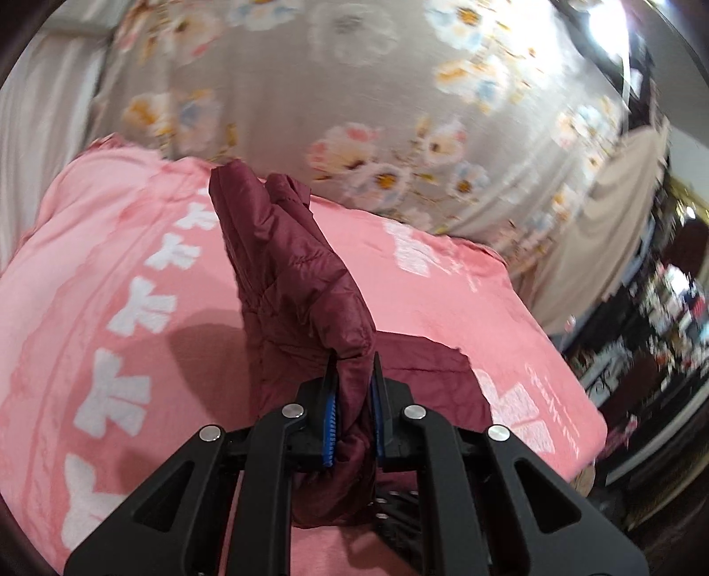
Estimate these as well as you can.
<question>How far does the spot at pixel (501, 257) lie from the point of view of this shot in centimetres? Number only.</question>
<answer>103</answer>
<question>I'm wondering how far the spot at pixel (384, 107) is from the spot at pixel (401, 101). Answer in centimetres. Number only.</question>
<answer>5</answer>
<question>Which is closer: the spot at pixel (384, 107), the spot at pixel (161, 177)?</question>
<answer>spot at pixel (161, 177)</answer>
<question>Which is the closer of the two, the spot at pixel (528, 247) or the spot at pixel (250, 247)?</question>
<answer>spot at pixel (250, 247)</answer>
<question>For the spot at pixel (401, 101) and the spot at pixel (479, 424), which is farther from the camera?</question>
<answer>spot at pixel (401, 101)</answer>
